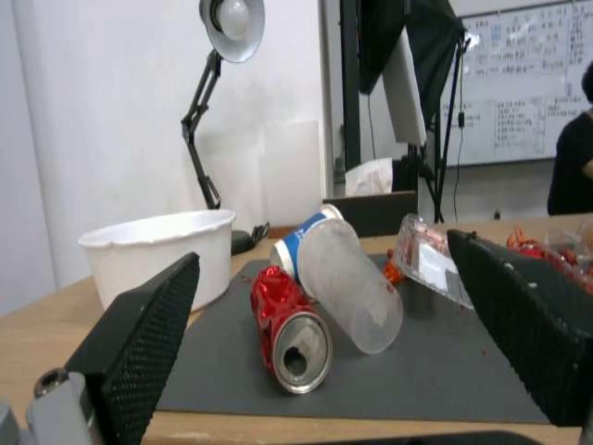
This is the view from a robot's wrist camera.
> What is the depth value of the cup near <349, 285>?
30.1 cm.
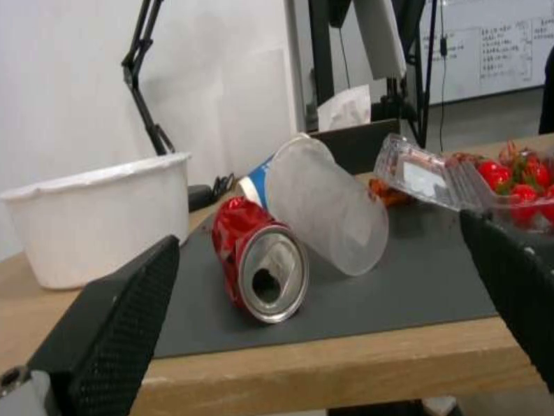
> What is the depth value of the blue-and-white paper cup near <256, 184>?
45.4 cm.
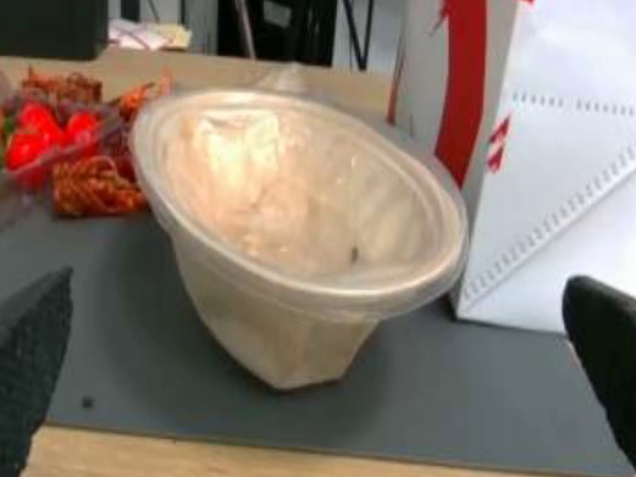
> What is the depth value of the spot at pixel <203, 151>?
36.0 cm.
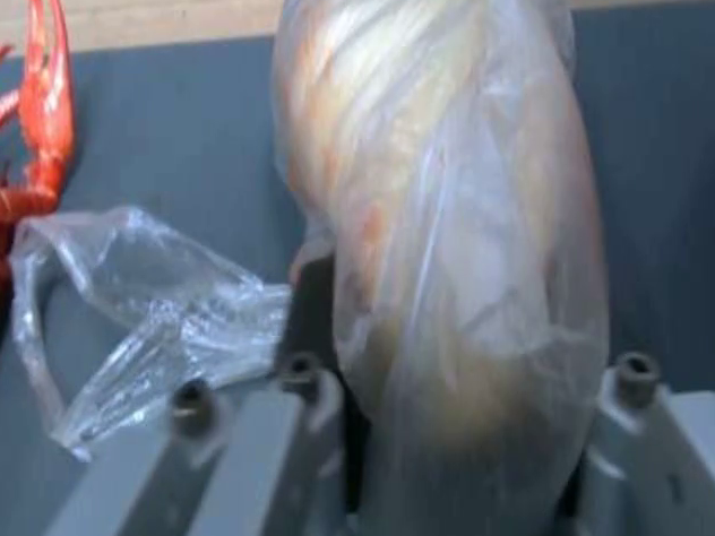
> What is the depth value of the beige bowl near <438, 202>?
8.3 cm.
